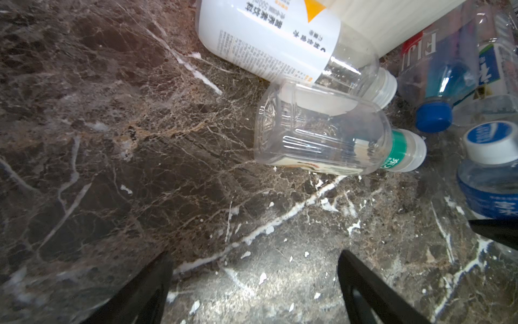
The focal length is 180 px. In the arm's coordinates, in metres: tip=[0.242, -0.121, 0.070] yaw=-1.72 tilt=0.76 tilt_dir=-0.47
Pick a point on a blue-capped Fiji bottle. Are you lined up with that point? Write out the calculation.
Blue-capped Fiji bottle: pixel (437, 84)
Spot straight below the gripper: (230, 240)
Gap right in the image ≈ 0.223 m
Gap up in the image ≈ 0.150 m
Image right, in the arm's axes = (cos(yaw), sin(yaw)) = (cos(-1.72), sin(-1.72)) = (-0.149, -0.989)
Image up, in the arm's axes = (-sin(yaw), cos(yaw)) = (0.989, -0.149)
Move = gap right × image right + gap up × image up = 0.223 × (-0.149, -0.989) + 0.150 × (0.989, -0.149) = (0.115, -0.243) m
Goal = tip + move = (0.242, -0.121) + (0.115, -0.243) = (0.357, -0.364) m
Distance to move = √(0.115² + (-0.243)²) = 0.269 m
Lined up (within 0.02 m)? 0.269 ≥ 0.02, so no
